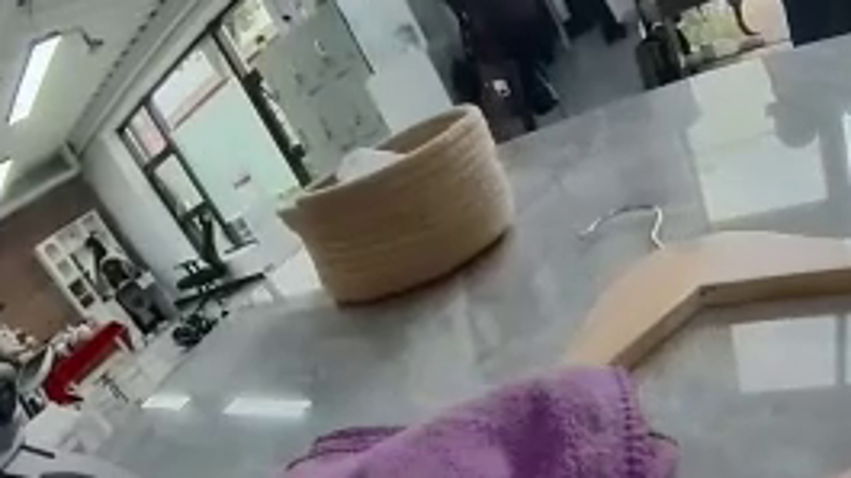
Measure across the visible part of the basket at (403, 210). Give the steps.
True size: about 15.4 cm
Edges: (310, 252), (501, 169)
Apparent size = sqrt((501 - 310)^2 + (252 - 169)^2) = 208 px
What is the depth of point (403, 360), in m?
0.286
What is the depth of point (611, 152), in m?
0.410
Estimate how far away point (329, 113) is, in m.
3.274
